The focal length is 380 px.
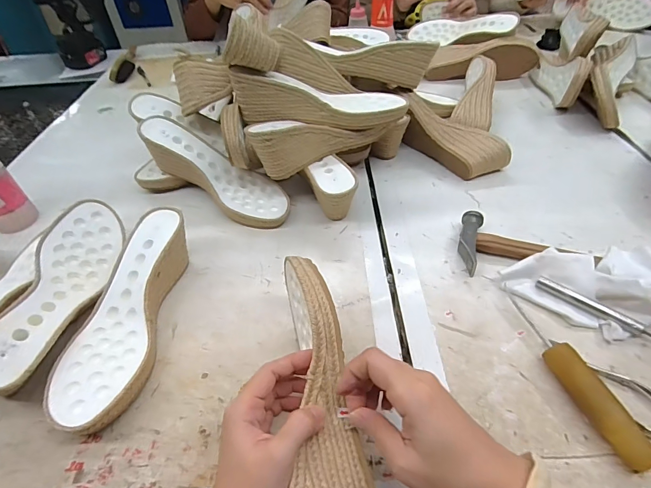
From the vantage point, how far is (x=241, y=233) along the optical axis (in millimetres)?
523

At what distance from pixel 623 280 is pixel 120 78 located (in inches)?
43.37

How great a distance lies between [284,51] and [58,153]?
0.498m

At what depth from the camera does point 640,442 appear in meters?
0.292

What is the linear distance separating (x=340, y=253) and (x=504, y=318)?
0.203 meters

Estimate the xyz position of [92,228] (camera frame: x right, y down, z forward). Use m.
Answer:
(-0.289, -0.020, 0.468)

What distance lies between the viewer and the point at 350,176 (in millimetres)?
495

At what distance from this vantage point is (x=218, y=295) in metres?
0.442

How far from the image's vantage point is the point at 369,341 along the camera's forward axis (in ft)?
1.302

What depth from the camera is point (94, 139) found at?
74.8cm

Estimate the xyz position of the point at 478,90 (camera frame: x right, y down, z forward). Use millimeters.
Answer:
(270, -272, 669)

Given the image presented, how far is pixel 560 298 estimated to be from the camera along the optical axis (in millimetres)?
404

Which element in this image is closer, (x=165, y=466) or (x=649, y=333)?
(x=165, y=466)

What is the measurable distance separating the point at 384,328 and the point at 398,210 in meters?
0.202

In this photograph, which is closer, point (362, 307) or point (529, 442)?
point (529, 442)

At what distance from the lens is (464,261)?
457mm

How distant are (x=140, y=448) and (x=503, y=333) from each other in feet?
1.184

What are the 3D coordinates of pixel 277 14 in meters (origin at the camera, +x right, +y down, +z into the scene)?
(-0.122, -0.580, 0.953)

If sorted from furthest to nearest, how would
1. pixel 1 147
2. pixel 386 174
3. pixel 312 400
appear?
pixel 1 147, pixel 386 174, pixel 312 400

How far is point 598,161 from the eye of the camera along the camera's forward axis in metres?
0.594

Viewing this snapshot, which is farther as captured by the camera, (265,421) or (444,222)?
(444,222)

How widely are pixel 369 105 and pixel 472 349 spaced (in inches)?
13.50

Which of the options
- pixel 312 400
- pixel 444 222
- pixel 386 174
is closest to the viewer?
pixel 312 400
